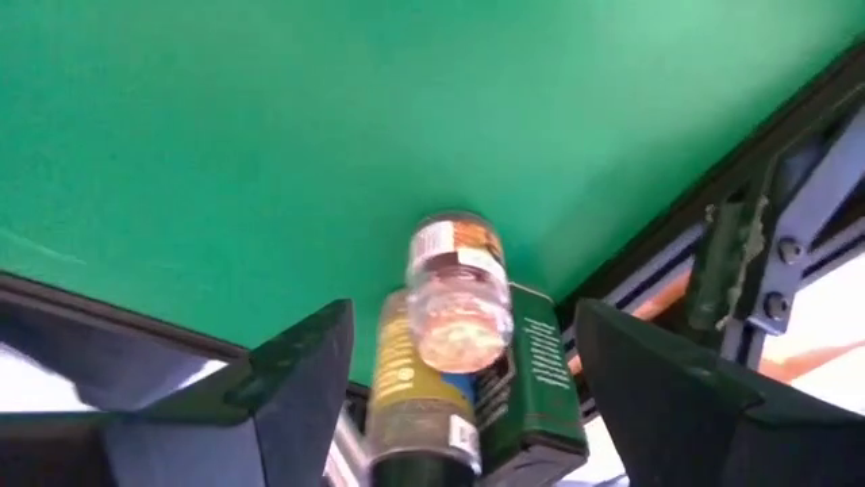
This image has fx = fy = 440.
Horizontal alignment with the yellow-labelled dark container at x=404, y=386 requires moving which way, left or right? Left.
How far should the fingers shift up or down, in the wrist frame, to be in line with the green box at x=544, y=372 in inches? Down by 2.2 in.
Want to know: the orange label or the black frame rail, nearer the gripper tips? The orange label.
Tell me which way, left or right, the TCP should go for the green box. Right.
The yellow-labelled dark container relative to the end effector axis, up/down, as seen from the wrist camera in inches? Down by 2.2 in.
